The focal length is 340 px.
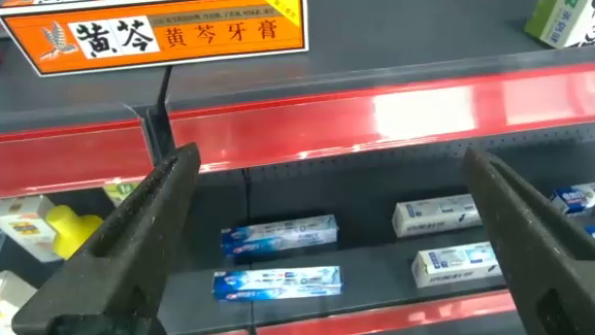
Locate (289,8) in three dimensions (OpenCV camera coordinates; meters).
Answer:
(-0.005, -0.103, 0.221)

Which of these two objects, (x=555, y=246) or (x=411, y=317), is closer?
(x=555, y=246)

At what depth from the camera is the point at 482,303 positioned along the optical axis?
1.703 feet

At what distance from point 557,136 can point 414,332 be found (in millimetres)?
540

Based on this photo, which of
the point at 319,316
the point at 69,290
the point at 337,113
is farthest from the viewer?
the point at 319,316

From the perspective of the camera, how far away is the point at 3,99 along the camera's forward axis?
0.22 metres

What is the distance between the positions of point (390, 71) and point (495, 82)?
7.4 cm

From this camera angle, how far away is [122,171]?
0.716 ft

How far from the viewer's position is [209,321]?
52.1cm

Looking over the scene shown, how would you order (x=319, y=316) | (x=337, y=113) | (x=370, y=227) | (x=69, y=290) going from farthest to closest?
(x=370, y=227) → (x=319, y=316) → (x=337, y=113) → (x=69, y=290)

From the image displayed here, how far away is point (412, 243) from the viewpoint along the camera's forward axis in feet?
1.93

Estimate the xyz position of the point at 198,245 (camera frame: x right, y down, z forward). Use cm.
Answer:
(-17.8, 14.1, 60.5)

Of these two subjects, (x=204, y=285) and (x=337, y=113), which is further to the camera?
(x=204, y=285)

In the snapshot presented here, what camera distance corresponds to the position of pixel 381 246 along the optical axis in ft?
1.92

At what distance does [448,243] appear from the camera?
584 mm

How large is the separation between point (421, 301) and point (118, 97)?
0.51 metres

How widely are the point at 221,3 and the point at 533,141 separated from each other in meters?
0.75

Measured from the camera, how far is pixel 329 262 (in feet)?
1.88

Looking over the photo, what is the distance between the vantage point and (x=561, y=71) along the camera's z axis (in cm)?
22.5

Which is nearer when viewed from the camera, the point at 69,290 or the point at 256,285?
the point at 69,290

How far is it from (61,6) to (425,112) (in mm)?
239

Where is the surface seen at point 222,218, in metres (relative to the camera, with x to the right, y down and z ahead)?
(-0.142, 0.096, 0.640)

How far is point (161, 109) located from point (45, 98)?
0.250ft
